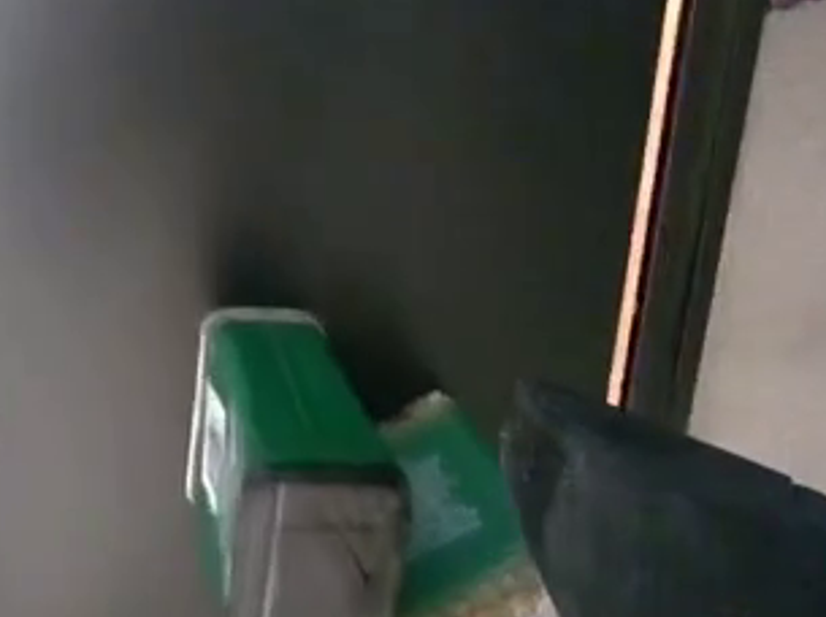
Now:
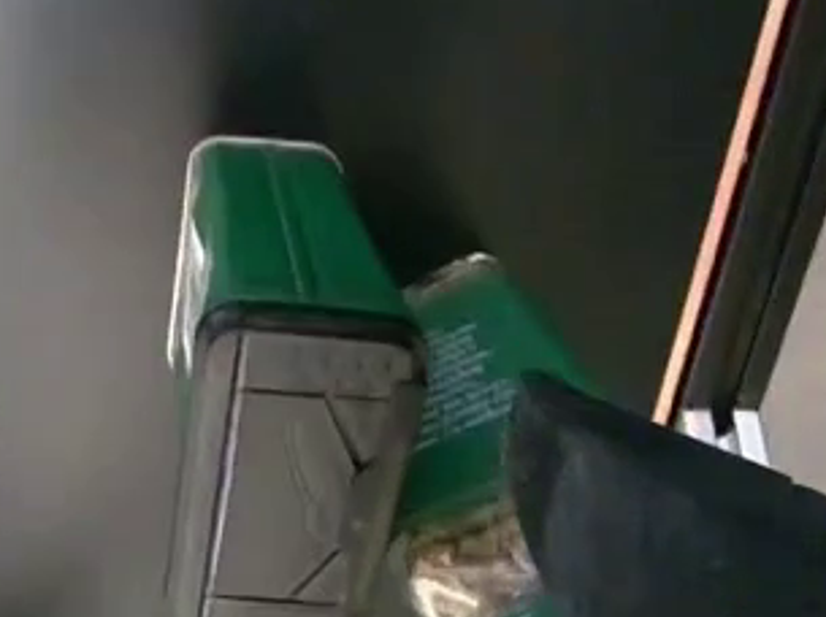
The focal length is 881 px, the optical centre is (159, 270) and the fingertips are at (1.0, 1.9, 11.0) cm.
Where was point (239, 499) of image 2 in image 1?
[280, 610]
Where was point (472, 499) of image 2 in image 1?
[450, 598]
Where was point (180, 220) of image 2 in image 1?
[194, 379]
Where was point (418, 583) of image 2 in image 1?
out of view
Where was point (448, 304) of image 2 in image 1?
[416, 437]
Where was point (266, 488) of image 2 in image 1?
[300, 600]
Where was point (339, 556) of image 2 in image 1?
out of view
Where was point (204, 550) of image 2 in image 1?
out of view
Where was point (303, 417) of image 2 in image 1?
[324, 546]
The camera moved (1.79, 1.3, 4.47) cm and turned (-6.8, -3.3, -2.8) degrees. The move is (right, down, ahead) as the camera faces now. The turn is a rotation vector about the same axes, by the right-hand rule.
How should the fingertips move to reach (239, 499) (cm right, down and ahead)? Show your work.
Match in image 1: (280, 610)
Lens distortion: small
Without the rotation = (280, 610) rotated by (6.8, 3.3, 2.8) degrees = (313, 504)
Shift in x = 313 - 239 = 74 px
Pixels from centre = 313 - 159 = 154 px
Depth = (focal length * move right - pixels from centre * move ahead) / shift = (881 * 1.79 - 154 * 4.47) / 74 = (1576.99 - 688.38) / 74 = 888.61 / 74 = 12.0 cm
Right of the camera = (x - centre x) * depth / focal length = (239 - 159) * 12.0 / 881 = 1.1 cm
Down from the camera = (y - centre y) * depth / focal length = (499 - 270) * 12.0 / 881 = 3.1 cm
From the fingertips = (right, down, depth) - fingertips = (1.1, 3.1, 12.0) - (1.0, 1.9, 11.0) = (0.1, 1.2, 1.0) cm
Between the fingers? maybe
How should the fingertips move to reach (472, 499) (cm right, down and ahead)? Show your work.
Match in image 1: (450, 598)
Lens distortion: small, but the parallax is too slight for a reliable depth
Depth ~ 13.4 cm
Right of the camera = (x - centre x) * depth / focal length = (472 - 159) * 13.4 / 881 = 4.8 cm
Down from the camera = (y - centre y) * depth / focal length = (499 - 270) * 13.4 / 881 = 3.5 cm
From the fingertips = (right, down, depth) - fingertips = (4.8, 3.5, 13.4) - (1.0, 1.9, 11.0) = (3.8, 1.6, 2.4) cm
Between the fingers? no
